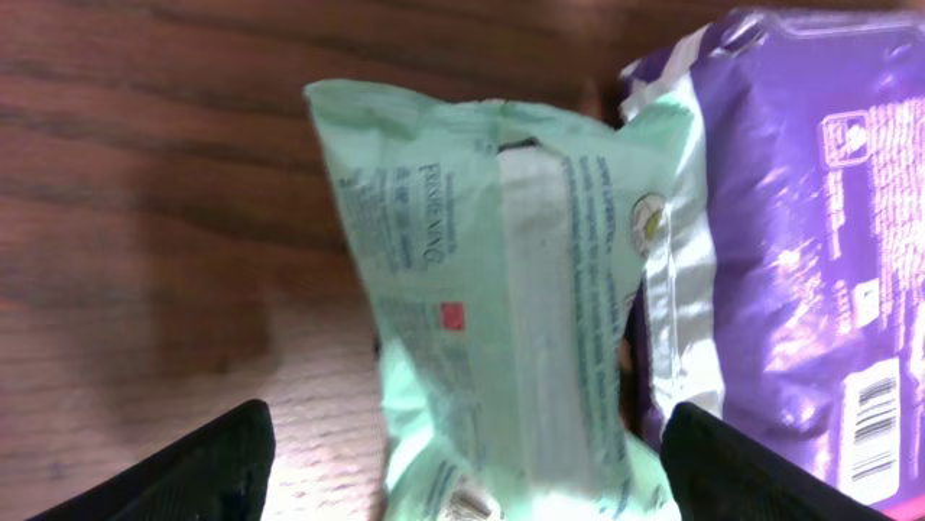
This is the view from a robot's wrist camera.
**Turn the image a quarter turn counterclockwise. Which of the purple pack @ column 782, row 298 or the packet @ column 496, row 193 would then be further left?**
the packet

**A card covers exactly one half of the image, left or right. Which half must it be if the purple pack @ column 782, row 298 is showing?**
left

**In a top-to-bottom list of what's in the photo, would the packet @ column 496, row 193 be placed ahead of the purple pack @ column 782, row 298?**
yes

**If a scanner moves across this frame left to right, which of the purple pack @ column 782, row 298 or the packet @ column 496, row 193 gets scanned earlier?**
the packet

